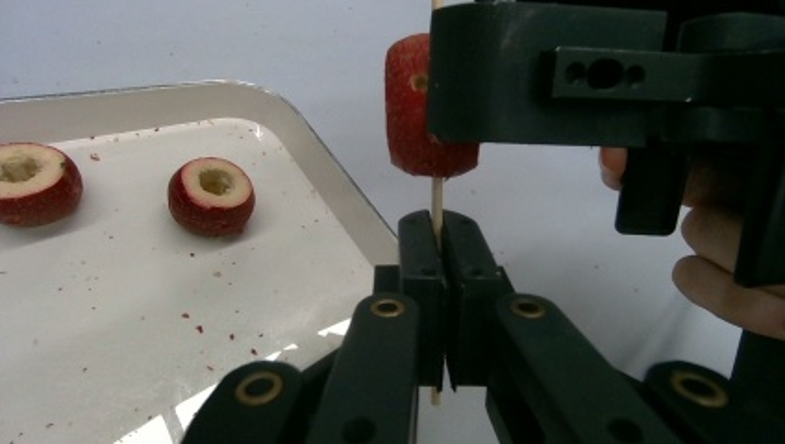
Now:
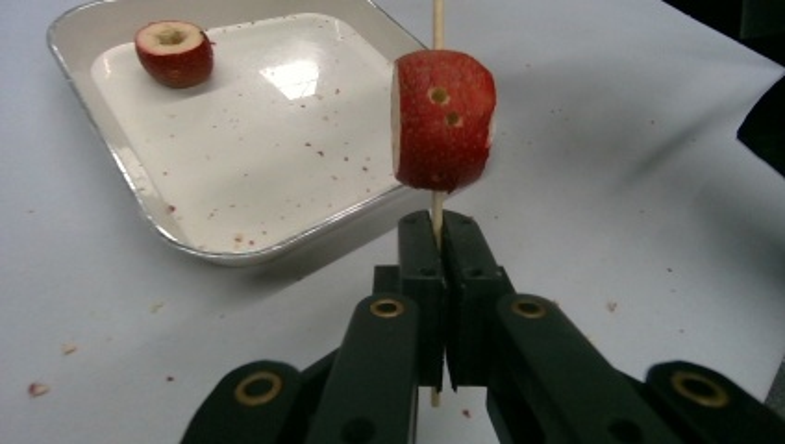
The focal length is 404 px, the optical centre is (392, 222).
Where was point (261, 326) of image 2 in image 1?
out of view
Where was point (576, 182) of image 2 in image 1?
hidden
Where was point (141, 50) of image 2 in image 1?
out of view
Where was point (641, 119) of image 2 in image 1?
[588, 263]
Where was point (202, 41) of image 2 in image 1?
[61, 177]
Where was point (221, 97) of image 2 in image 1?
[83, 240]
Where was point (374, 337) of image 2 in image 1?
on the gripper
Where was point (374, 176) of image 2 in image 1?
hidden
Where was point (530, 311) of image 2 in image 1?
on the gripper
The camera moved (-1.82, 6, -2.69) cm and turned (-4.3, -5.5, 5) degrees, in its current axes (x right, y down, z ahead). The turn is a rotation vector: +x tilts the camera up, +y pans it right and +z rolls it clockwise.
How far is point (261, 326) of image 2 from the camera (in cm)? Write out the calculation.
Same point in image 1: out of view, so can't triangulate
Estimated depth: about 12.6 cm
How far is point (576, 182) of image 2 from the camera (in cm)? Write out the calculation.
Same point in image 1: hidden, so can't triangulate
Estimated depth: about 20.0 cm
